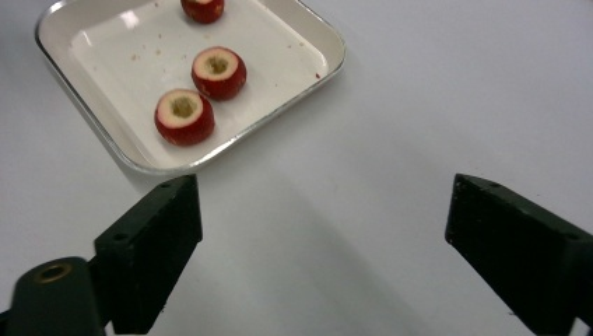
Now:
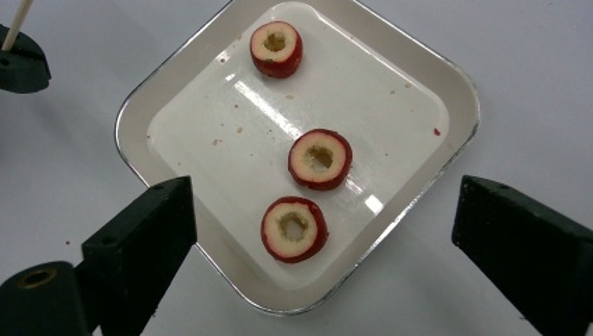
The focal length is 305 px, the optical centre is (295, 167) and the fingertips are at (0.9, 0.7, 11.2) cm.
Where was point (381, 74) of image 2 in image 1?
[283, 35]
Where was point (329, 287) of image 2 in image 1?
[202, 155]
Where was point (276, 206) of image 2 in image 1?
[172, 92]
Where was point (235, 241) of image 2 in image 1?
[127, 125]
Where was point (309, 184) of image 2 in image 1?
[205, 84]
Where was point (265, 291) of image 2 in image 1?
[138, 157]
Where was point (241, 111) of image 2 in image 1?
[163, 40]
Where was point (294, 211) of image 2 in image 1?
[187, 96]
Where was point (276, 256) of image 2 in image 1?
[162, 128]
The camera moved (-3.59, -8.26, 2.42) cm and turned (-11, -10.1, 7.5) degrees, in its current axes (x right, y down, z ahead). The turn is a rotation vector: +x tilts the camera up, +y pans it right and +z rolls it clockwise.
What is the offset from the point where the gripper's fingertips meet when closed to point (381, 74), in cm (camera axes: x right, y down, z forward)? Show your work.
Match in image 1: (283, 35)
Lens distortion: small
Corrected for the turn = (283, 35) rotated by (11, 10.1, -7.5) degrees = (315, -43)
Parallax in y = -43 - 74 = -117 px
Pixels from centre = -43 - 167 = -210 px
Depth = (focal length * move down - pixels from centre * move ahead) / parallax = (305 * (-8.26) - (-210) * 2.42) / (-117) = (-2519.3 - (-508.2)) / (-117) = -2011.1 / (-117) = 17.2 cm
Right of the camera = (x - centre x) * depth / focal length = (381 - 295) * 17.2 / 305 = 4.8 cm
Down from the camera = (y - centre y) * depth / focal length = (74 - 167) * 17.2 / 305 = -5.2 cm
Offset = (right, down, depth) - fingertips = (4.8, -5.2, 17.2) - (0.9, 0.7, 11.2) = (3.9, -5.9, 6.0) cm
Between the fingers? no
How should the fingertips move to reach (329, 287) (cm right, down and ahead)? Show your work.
Match in image 1: (202, 155)
Lens distortion: small
Corrected for the turn = (202, 155) rotated by (11, 10.1, -7.5) degrees = (252, 106)
Parallax in y = 106 - 287 = -181 px
Pixels from centre = 106 - 167 = -61 px
Depth = (focal length * move down - pixels from centre * move ahead) / parallax = (305 * (-8.26) - (-61) * 2.42) / (-181) = (-2519.3 - (-147.62)) / (-181) = -2371.68 / (-181) = 13.1 cm
Right of the camera = (x - centre x) * depth / focal length = (329 - 295) * 13.1 / 305 = 1.5 cm
Down from the camera = (y - centre y) * depth / focal length = (287 - 167) * 13.1 / 305 = 5.2 cm
Offset = (right, down, depth) - fingertips = (1.5, 5.2, 13.1) - (0.9, 0.7, 11.2) = (0.6, 4.5, 1.9) cm
Between the fingers? no
